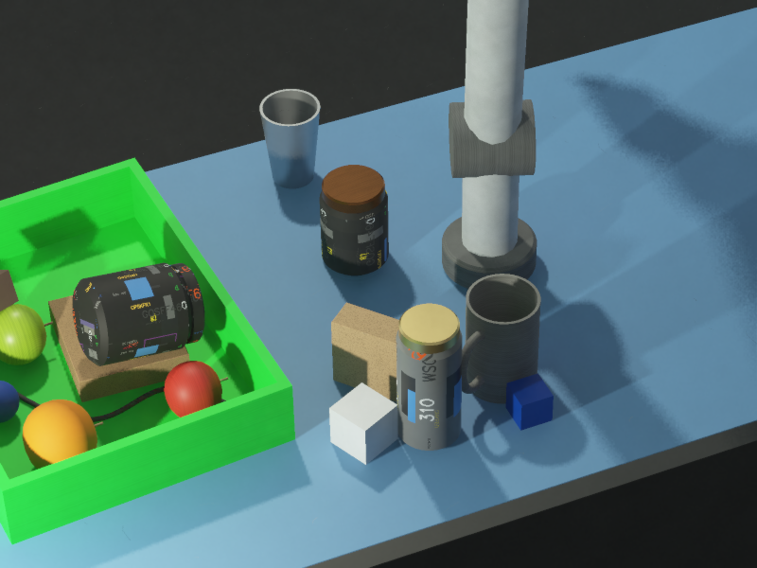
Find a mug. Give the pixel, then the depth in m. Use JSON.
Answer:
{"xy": [500, 335], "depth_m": 2.297}

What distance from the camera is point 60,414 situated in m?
2.248

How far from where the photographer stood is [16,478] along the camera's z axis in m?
2.190

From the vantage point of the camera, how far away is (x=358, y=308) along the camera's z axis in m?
2.348

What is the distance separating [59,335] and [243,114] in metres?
1.600

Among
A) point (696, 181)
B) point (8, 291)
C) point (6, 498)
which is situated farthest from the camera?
point (696, 181)

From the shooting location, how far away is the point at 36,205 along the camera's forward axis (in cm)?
250.5

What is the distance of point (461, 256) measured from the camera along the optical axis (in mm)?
2476

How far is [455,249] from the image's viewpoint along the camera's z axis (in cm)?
248.4

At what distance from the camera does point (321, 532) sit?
2235 millimetres

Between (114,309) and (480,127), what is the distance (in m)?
0.410

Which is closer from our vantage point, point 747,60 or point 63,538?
point 63,538

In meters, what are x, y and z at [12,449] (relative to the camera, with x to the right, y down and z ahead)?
(-0.363, 0.164, 2.318)

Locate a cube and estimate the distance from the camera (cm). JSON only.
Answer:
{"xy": [363, 423], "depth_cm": 227.5}

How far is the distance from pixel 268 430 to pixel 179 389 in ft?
0.318

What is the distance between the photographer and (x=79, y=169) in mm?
3870

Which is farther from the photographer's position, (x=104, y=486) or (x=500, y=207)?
(x=500, y=207)

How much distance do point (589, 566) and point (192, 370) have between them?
0.531 meters

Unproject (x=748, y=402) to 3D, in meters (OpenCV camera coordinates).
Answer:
(0.374, 0.120, 2.356)
